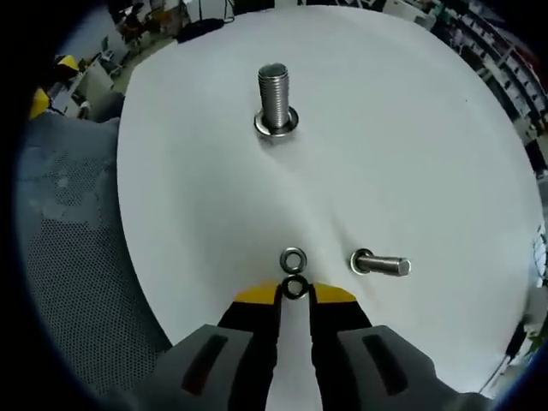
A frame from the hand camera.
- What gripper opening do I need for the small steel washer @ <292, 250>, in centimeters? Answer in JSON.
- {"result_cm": 2.0}
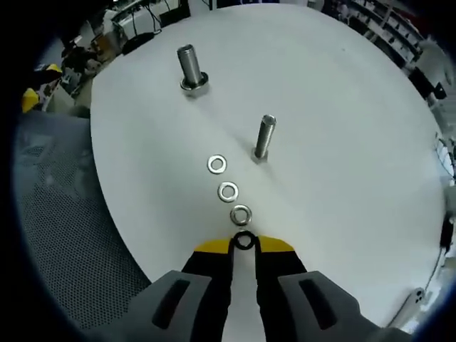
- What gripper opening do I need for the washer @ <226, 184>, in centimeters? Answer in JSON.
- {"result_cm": 1.9}
